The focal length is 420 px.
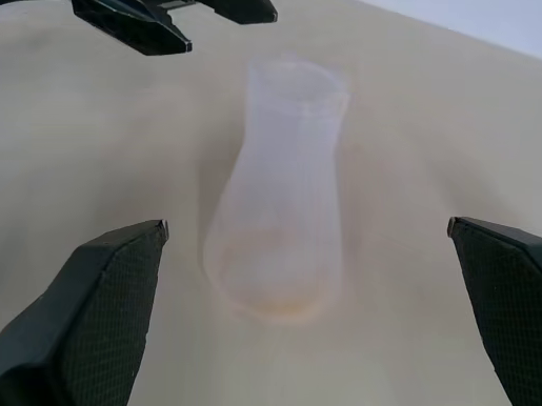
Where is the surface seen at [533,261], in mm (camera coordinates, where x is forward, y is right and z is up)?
(68, 44, -10)

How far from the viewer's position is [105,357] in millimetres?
68

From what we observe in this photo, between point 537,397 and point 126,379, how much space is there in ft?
0.234

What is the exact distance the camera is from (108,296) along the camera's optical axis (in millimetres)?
69

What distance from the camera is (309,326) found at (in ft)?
0.763

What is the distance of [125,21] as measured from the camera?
21.6cm

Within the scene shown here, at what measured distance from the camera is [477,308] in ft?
0.284

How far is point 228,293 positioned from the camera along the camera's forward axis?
0.247m

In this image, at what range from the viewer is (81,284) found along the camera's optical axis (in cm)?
6.6

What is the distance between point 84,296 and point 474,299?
0.077 meters

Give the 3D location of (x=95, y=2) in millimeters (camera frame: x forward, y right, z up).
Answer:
(221, -91, 104)

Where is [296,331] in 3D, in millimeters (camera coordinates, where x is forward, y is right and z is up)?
(230, 14, -72)

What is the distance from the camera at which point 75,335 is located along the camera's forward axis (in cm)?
5.9

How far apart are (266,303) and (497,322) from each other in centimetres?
17.6

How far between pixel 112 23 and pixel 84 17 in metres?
0.023

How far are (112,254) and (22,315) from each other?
16 millimetres

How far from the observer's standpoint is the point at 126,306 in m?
0.076
